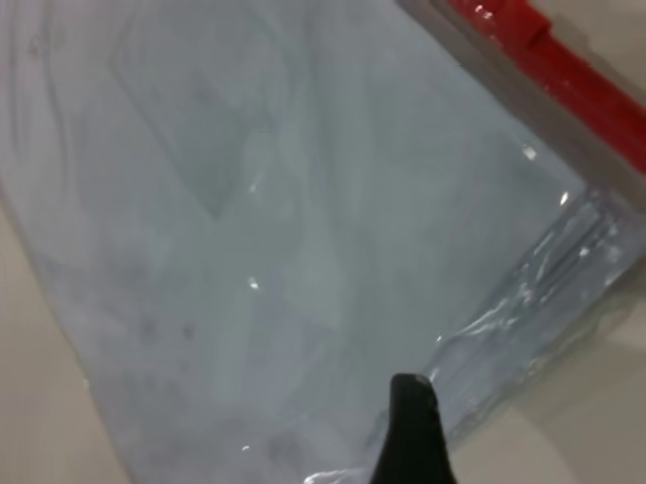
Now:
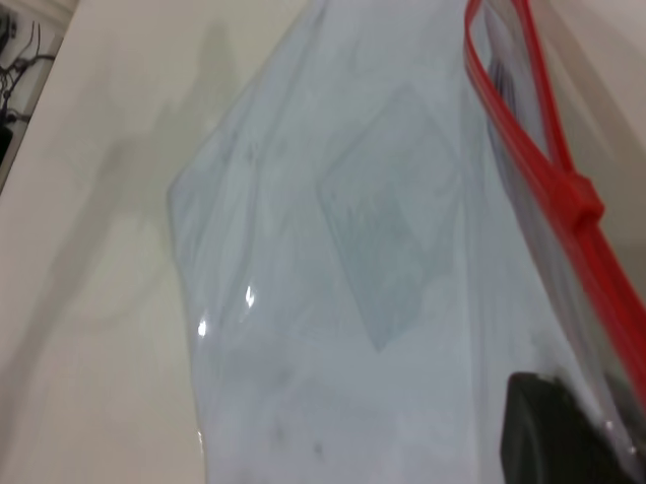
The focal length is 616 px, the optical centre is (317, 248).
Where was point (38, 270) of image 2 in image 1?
out of view
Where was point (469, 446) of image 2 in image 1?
[285, 272]
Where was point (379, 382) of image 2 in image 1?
[202, 244]
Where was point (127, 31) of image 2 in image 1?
out of view
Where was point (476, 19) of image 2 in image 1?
out of view
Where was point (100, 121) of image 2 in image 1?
out of view
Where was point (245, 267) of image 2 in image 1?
[54, 178]
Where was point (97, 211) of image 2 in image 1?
out of view
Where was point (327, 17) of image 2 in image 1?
out of view
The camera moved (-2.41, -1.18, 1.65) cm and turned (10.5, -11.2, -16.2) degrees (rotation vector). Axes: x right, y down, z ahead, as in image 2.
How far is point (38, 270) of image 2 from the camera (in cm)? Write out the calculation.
In image 1: out of view, so can't triangulate
Depth by eye ≈ 55.6 cm
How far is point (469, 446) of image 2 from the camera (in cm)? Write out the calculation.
In image 1: (285, 272)
Lens distortion: small
Corrected for the turn = (285, 272) rotated by (-10.5, 11.2, 16.2) degrees = (383, 394)
Disparity in x = 383 - 469 = -86 px
Pixels from centre = 383 - 317 = 66 px
Depth = (focal length · move right - pixels from centre · move ahead) / disparity = (616 · (-2.41) - 66 · 1.65) / (-86) = (-1484.56 - 108.9) / (-86) = -1593.46 / (-86) = 18.5 cm
